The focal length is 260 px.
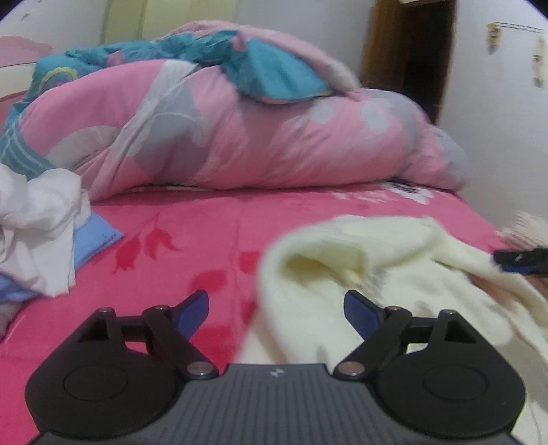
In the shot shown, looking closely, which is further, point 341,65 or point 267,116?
point 341,65

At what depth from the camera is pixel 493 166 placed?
1125mm

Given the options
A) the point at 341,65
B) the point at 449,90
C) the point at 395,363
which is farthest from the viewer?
the point at 449,90

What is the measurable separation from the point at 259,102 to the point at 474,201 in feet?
5.127

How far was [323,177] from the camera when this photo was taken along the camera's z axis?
53.6 cm

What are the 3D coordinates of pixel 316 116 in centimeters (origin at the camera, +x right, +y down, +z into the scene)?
(8.1, -24.2, 48.0)

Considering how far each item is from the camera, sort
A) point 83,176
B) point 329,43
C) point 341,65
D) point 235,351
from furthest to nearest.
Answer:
point 329,43, point 341,65, point 83,176, point 235,351

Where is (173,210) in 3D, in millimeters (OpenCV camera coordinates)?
(-166, -40, 387)

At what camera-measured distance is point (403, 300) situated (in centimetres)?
26.9

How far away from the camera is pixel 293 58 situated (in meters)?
0.421

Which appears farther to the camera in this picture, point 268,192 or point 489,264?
point 268,192

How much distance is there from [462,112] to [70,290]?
2102 millimetres

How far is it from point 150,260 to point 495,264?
19.83 inches

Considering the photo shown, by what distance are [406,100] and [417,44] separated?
187.4cm

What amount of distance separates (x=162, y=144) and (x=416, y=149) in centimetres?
68.8

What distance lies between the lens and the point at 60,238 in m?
0.257

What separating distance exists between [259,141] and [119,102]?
274mm

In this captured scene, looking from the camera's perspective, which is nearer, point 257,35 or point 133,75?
point 133,75

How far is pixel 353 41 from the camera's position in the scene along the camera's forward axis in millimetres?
1828

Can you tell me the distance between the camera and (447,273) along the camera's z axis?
0.313 metres

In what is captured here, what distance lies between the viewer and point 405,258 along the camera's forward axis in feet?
1.051

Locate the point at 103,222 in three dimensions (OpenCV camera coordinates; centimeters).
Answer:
(-25.4, -1.8, 31.4)

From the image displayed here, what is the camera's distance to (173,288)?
0.257m
